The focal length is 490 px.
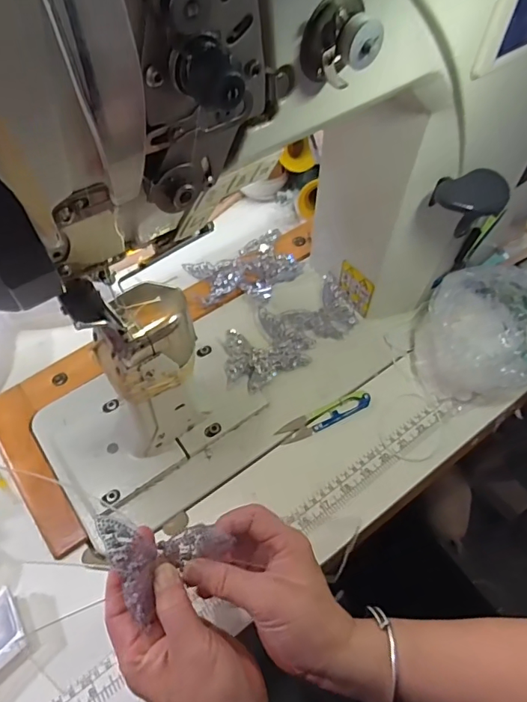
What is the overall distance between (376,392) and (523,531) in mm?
878

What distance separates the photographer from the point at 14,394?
526 mm

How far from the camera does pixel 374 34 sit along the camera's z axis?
23.6cm

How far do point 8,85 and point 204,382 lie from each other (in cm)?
37.2

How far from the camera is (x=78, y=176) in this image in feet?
0.72

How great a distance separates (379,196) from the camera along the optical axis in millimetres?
455

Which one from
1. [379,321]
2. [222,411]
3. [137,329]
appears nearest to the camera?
[137,329]

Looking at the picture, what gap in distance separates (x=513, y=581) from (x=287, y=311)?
1067mm

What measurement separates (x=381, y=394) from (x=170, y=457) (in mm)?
229

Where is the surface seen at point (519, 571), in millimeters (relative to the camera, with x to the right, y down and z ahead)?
(622, 537, 1203)

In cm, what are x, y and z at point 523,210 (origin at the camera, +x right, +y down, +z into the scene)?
(32.6, -17.6, 62.0)

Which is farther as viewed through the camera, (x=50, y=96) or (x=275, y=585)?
(x=275, y=585)

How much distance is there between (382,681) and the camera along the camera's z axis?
1.035 feet

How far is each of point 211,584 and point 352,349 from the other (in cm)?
31.1

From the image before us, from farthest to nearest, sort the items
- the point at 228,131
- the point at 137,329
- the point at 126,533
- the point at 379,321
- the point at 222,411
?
the point at 379,321 → the point at 222,411 → the point at 137,329 → the point at 126,533 → the point at 228,131

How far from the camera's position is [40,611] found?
0.41 meters

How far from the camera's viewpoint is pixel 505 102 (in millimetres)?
438

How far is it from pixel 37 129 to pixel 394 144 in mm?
304

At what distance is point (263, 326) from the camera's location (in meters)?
0.57

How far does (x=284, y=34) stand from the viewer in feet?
0.74

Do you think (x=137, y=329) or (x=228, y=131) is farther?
(x=137, y=329)

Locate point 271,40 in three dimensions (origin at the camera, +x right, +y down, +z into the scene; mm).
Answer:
(4, -139, 222)
